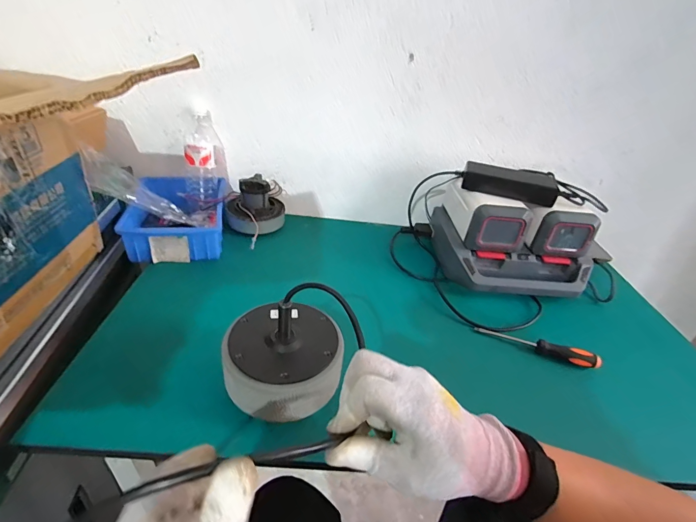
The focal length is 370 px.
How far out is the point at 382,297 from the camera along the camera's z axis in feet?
2.23

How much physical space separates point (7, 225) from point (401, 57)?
2.258 feet

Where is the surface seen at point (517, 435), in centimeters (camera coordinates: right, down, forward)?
(13.8, 14.2, 30.2)

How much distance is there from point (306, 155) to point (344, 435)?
70.7cm

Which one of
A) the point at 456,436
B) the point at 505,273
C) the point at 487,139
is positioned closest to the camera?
the point at 456,436

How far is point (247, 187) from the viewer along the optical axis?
795 millimetres

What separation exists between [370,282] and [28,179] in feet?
1.67

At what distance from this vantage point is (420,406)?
0.25m

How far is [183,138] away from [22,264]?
0.52 m

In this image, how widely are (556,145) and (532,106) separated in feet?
0.35

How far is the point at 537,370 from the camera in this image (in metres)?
0.60

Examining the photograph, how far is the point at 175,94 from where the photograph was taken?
768mm

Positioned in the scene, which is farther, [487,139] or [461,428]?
[487,139]

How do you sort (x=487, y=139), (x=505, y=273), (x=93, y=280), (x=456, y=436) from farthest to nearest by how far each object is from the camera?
(x=487, y=139), (x=505, y=273), (x=93, y=280), (x=456, y=436)

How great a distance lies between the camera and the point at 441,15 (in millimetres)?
708

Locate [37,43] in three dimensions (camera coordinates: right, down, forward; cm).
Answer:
(-60.5, -42.3, 72.1)

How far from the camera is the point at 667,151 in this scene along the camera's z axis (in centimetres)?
102.0

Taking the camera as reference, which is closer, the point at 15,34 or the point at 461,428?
the point at 461,428

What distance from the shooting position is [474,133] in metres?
0.83

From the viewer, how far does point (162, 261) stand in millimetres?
703

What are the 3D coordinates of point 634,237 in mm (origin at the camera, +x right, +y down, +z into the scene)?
(884, -74, 1144)

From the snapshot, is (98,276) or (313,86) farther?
(313,86)

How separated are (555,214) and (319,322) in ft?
1.66
